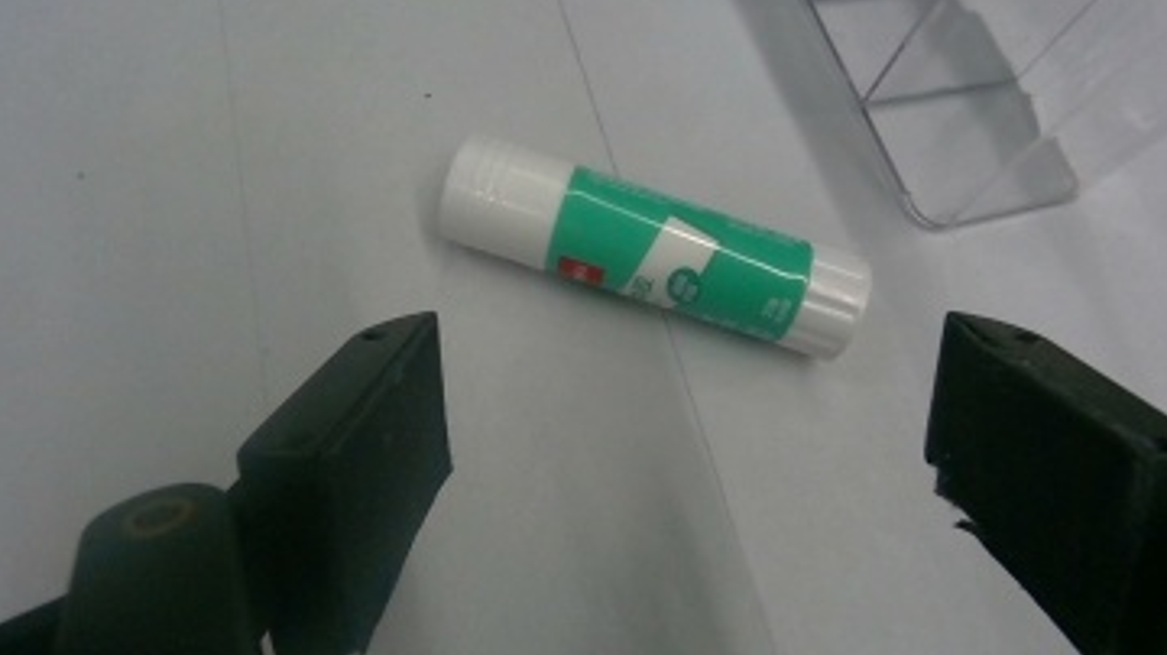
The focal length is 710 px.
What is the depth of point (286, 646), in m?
0.069
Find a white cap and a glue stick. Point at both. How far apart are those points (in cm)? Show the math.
White cap: pixel (504, 183), depth ≈ 15.3 cm
Glue stick: pixel (546, 212), depth ≈ 15.3 cm
Offset across the image ≈ 1.1 cm
Depth offset = 15.3 - 15.3 = 0.0 cm
Straight-line distance = sqrt(offset across the image^2 + depth offset^2) = sqrt(1.1^2 + 0.0^2) = 1.1 cm
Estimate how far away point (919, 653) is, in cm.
15.3
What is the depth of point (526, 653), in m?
0.142
